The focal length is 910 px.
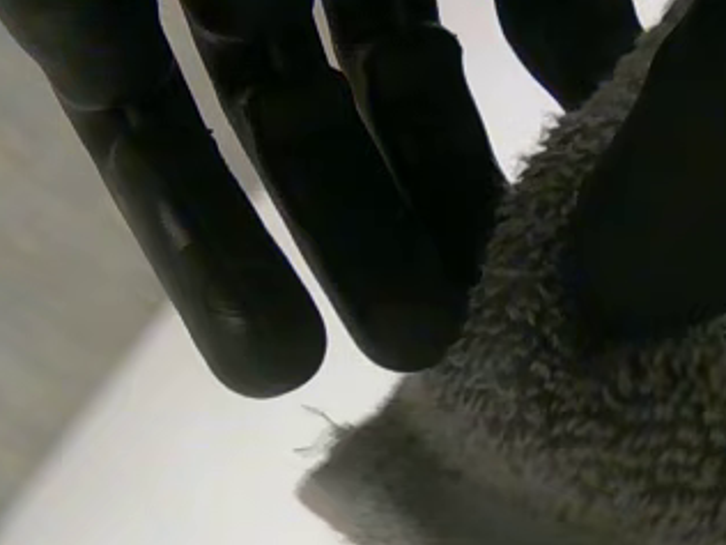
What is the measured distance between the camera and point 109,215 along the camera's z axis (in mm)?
648

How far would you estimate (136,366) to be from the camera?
2.119 feet

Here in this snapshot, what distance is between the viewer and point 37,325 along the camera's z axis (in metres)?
0.648

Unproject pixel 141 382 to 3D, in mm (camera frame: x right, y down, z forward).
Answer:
(-144, 74, 619)

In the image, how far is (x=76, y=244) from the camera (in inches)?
25.38

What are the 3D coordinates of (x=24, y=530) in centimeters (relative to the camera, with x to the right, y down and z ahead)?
(-22.4, 17.3, 62.3)

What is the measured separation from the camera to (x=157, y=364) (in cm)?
61.7

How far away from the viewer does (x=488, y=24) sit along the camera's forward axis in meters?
0.555

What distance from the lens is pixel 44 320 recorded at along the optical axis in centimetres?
64.9

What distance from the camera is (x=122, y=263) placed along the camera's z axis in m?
0.657

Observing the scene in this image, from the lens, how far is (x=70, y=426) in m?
0.669
